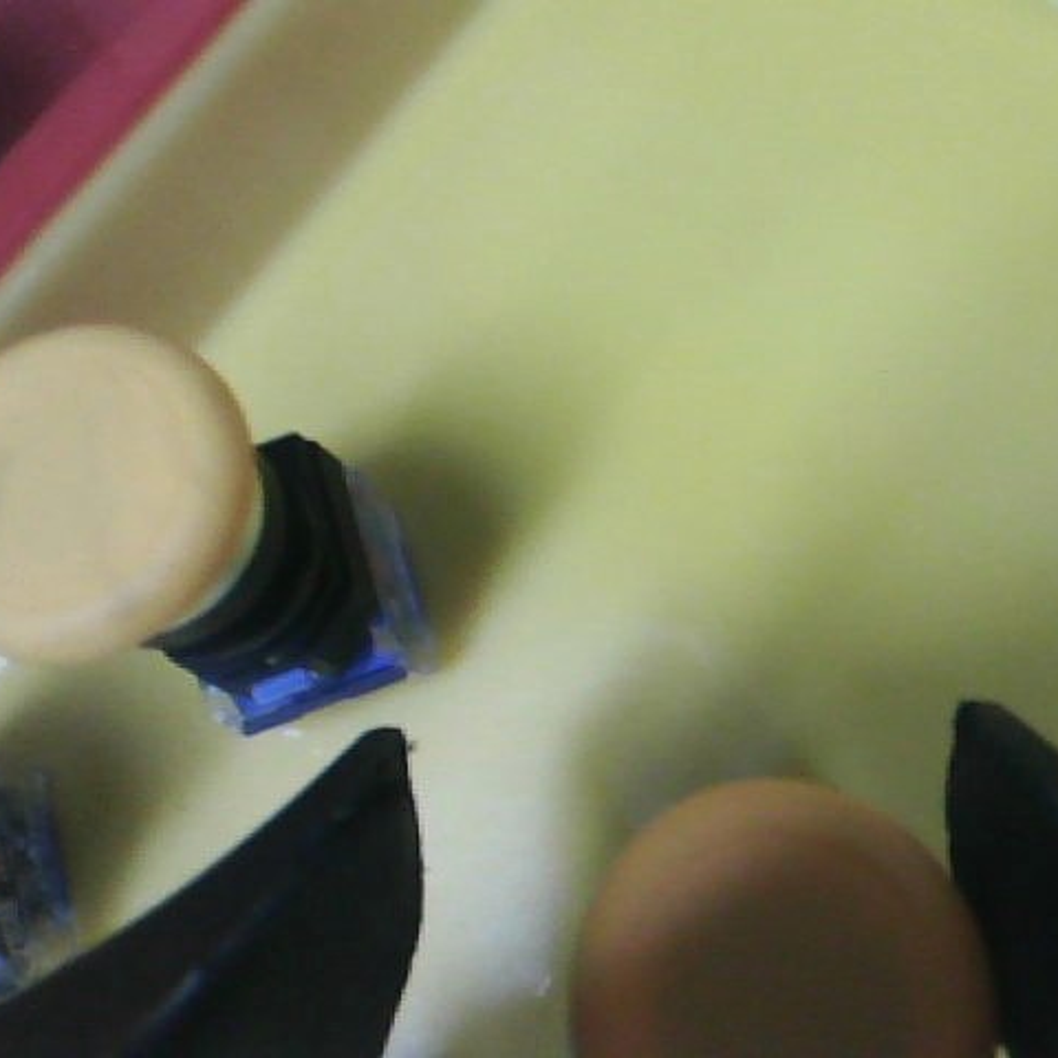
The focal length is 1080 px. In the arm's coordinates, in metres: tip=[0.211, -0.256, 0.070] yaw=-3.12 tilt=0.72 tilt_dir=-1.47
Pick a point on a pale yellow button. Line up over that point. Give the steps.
Pale yellow button: at (115, 486)
Spot straight below the gripper: (698, 801)
Offset right in the picture ≈ -0.060 m
Offset up in the picture ≈ 0.032 m
Picture right, in the arm's axes = (cos(yaw), sin(yaw)) = (cos(-3.12), sin(-3.12)) = (-1.000, -0.022)
Picture up, in the arm's axes = (-sin(yaw), cos(yaw)) = (0.022, -1.000)
Move = offset right × picture right + offset up × picture up = -0.060 × (-1.000, -0.022) + 0.032 × (0.022, -1.000) = (0.061, -0.031) m
Goal = tip + move = (0.211, -0.256) + (0.061, -0.031) = (0.272, -0.287) m
Distance to move = √(0.061² + (-0.031)²) = 0.068 m
Lined up before moving (within 0.02 m)? 0.068 ≥ 0.02, so no
